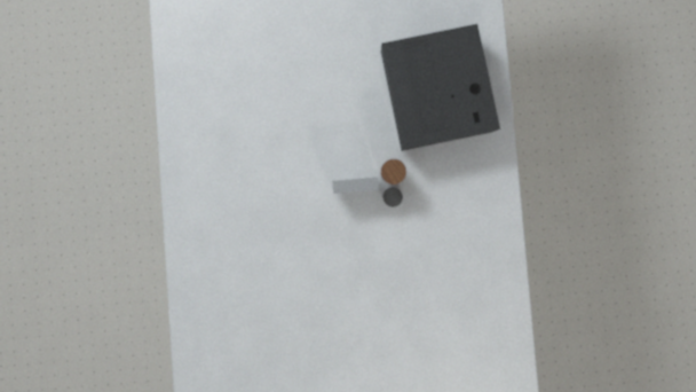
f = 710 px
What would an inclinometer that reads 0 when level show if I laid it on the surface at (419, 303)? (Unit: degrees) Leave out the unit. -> 0
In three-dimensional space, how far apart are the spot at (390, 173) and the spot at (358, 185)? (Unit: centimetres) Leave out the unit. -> 5.4
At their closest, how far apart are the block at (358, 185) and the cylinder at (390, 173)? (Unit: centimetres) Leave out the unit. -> 0.6
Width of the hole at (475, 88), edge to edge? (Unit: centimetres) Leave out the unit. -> 1.9
